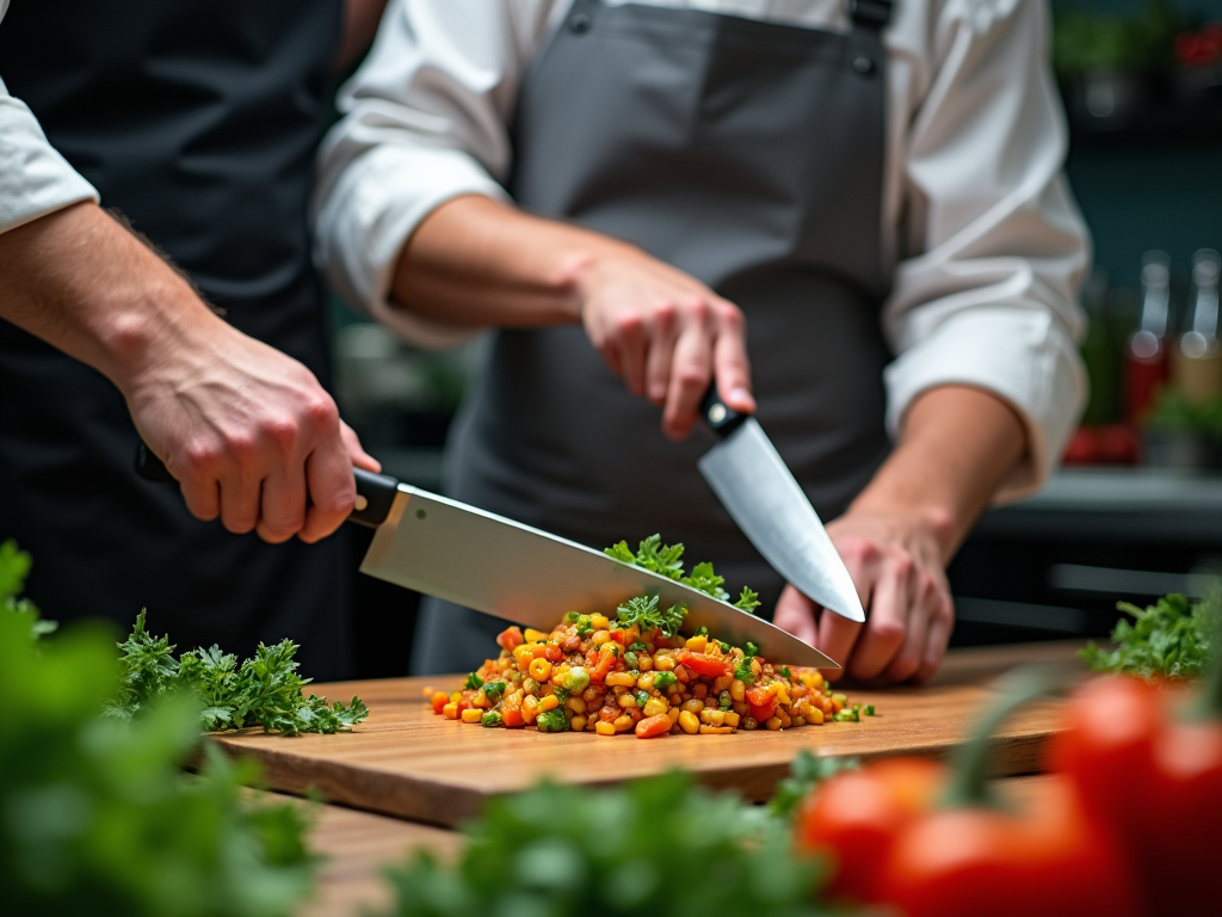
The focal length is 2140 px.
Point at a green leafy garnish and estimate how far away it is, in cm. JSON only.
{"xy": [227, 688], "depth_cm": 107.0}
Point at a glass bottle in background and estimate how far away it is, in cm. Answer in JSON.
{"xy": [1149, 339], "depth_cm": 260.4}
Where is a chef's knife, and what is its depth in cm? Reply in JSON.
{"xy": [522, 565], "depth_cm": 120.7}
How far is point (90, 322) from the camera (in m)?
1.122
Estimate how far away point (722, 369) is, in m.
1.284
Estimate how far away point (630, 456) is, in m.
1.484
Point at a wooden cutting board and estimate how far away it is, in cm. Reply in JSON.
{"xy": [518, 759], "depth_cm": 100.2}
